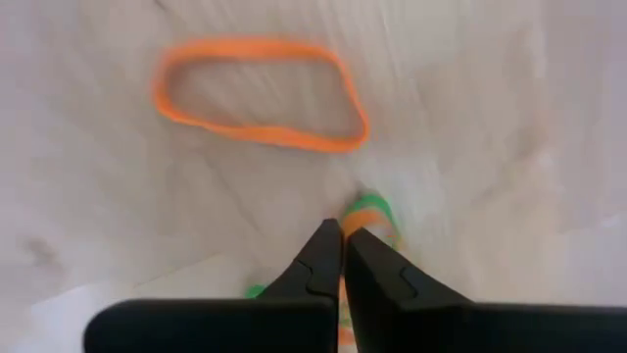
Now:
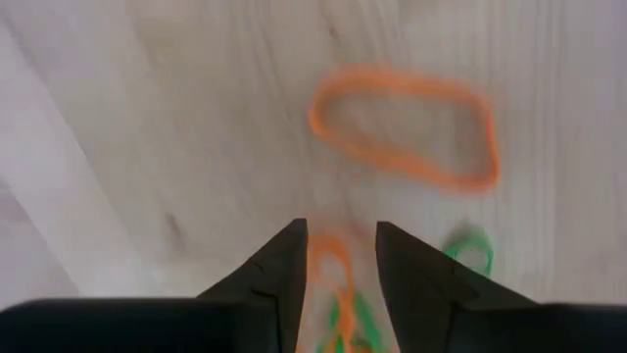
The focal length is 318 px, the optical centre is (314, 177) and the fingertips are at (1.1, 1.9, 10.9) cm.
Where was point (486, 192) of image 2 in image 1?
[367, 151]
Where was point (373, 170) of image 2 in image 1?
[244, 146]
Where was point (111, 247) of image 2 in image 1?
out of view
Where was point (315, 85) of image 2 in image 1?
[150, 63]
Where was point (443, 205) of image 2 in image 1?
[329, 171]
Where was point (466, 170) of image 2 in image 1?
[342, 131]
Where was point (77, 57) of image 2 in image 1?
out of view
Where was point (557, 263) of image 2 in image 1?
[451, 207]
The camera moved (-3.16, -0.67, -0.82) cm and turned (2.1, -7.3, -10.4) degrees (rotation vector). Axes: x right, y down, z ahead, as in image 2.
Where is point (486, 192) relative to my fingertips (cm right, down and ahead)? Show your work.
In image 1: (367, 151)
Lens distortion: small
Corrected for the turn = (367, 151) rotated by (-2.1, 7.3, 10.4) degrees = (412, 176)
Parallax in x = 412 - 486 = -74 px
Pixels from centre = 412 - 314 = 98 px
Depth = (focal length * move right - pixels from centre * move ahead) / parallax = (318 * (-3.16) - 98 * (-0.82)) / (-74) = (-1004.88 - (-80.36)) / (-74) = -924.52 / (-74) = 12.5 cm
Right of the camera = (x - centre x) * depth / focal length = (486 - 314) * 12.5 / 318 = 6.8 cm
Down from the camera = (y - centre y) * depth / focal length = (192 - 177) * 12.5 / 318 = 0.6 cm
Offset = (right, down, depth) - fingertips = (6.8, 0.6, 12.5) - (1.1, 1.9, 10.9) = (5.7, -1.3, 1.6) cm
If I closed now, would that point be between the fingertips? no
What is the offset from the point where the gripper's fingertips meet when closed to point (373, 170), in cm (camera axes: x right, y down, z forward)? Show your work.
In image 1: (244, 146)
Lens distortion: small
Corrected for the turn = (244, 146) rotated by (-2.1, 7.3, 10.4) degrees = (291, 150)
Parallax in x = 291 - 373 = -82 px
Pixels from centre = 291 - 314 = -23 px
Depth = (focal length * move right - pixels from centre * move ahead) / parallax = (318 * (-3.16) - (-23) * (-0.82)) / (-82) = (-1004.88 - 18.86) / (-82) = -1023.74 / (-82) = 12.5 cm
Right of the camera = (x - centre x) * depth / focal length = (373 - 314) * 12.5 / 318 = 2.3 cm
Down from the camera = (y - centre y) * depth / focal length = (170 - 177) * 12.5 / 318 = -0.3 cm
Offset = (right, down, depth) - fingertips = (2.3, -0.3, 12.5) - (1.1, 1.9, 10.9) = (1.2, -2.2, 1.6) cm
If I closed now, would that point be between the fingertips? no
